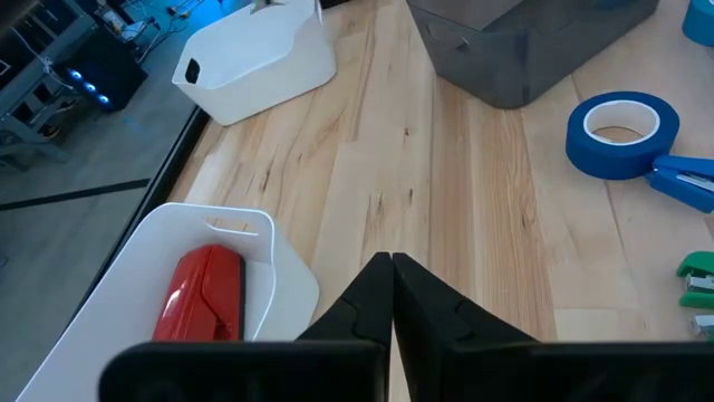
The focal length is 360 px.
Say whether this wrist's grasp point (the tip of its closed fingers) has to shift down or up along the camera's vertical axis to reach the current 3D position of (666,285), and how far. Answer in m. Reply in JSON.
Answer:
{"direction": "down", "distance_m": 0.026}

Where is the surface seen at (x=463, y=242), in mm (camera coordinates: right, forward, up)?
(75, 260, -27)

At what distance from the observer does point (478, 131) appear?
315 mm

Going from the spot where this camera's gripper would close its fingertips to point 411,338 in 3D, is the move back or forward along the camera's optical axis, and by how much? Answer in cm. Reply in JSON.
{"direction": "back", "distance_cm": 2.9}

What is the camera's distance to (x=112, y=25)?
133.70 inches

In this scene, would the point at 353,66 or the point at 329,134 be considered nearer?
the point at 329,134

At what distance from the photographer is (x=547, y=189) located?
0.260 metres

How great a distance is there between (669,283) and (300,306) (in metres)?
0.224

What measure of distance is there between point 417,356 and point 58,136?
4217 millimetres

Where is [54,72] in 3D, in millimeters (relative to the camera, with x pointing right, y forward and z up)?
(-2370, 2775, 1032)

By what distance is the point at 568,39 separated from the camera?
0.281 m

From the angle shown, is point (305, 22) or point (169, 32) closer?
point (305, 22)

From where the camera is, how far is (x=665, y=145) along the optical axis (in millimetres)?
223

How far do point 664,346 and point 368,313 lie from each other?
43mm

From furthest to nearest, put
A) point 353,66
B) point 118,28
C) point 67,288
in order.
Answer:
point 118,28, point 67,288, point 353,66

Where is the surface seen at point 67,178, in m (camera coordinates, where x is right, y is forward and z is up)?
(-2.182, 2.671, 0.201)

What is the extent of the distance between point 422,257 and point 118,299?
230mm

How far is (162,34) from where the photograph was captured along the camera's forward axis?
381.2cm

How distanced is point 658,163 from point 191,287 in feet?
1.062

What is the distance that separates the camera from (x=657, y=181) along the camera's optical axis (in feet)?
0.735

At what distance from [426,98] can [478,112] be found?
59 mm

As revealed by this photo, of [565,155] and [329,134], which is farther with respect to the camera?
[329,134]

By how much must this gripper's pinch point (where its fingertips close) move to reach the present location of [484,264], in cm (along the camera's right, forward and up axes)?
(7.5, 13.6, -2.1)

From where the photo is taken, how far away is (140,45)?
3.577 m

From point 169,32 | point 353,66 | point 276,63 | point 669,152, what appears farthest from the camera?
point 169,32

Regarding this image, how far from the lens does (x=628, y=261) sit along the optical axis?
213 millimetres

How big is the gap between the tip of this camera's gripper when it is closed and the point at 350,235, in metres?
0.193
